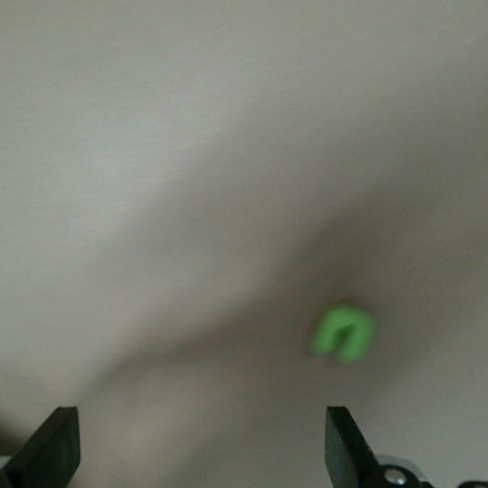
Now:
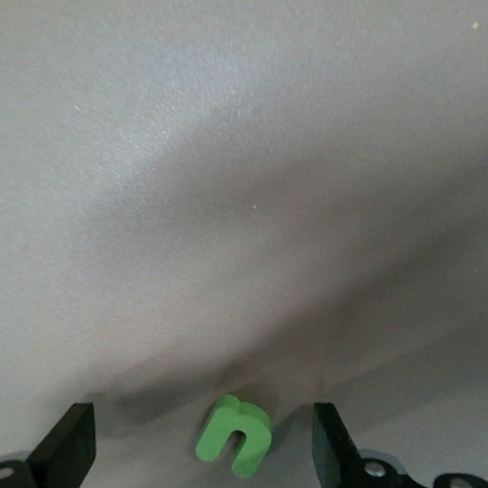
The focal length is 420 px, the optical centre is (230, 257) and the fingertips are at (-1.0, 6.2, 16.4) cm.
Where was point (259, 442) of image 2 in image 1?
[365, 329]
